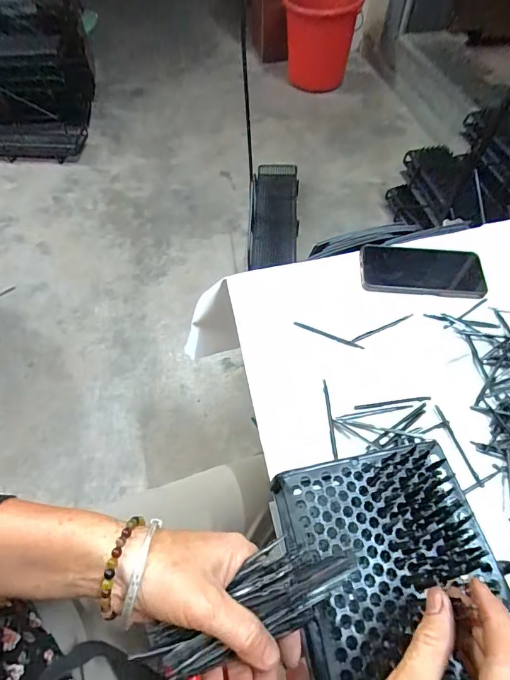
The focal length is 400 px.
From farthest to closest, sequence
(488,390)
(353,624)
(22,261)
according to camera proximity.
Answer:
(22,261) > (488,390) > (353,624)

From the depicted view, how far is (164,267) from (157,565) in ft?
4.082

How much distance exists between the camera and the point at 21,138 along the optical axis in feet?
5.469

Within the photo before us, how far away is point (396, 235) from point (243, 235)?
950 millimetres

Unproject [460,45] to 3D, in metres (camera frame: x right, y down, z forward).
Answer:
(1.083, -1.551, 2.115)

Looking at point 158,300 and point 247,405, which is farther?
point 158,300

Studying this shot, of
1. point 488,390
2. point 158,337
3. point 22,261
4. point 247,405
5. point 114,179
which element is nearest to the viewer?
point 488,390

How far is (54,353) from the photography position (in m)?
1.234

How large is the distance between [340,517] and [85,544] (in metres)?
0.181

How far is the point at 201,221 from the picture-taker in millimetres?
1559

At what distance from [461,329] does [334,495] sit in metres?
0.301

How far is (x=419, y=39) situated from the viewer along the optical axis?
2.228 m

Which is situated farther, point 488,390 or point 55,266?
point 55,266

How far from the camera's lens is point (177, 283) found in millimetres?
1393

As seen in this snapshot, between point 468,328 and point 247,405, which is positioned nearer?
point 468,328

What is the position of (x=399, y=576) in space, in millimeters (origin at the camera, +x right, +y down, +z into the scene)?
(105, 172, 293)

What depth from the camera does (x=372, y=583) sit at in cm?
28.9

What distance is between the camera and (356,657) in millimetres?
263

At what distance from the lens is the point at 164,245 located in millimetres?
1456

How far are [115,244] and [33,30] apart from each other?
0.796m

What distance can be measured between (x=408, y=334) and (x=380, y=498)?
24.4 cm

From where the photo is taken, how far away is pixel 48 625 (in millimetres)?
357

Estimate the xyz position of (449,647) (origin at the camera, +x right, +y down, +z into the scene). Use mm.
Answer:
(108, 170, 222)
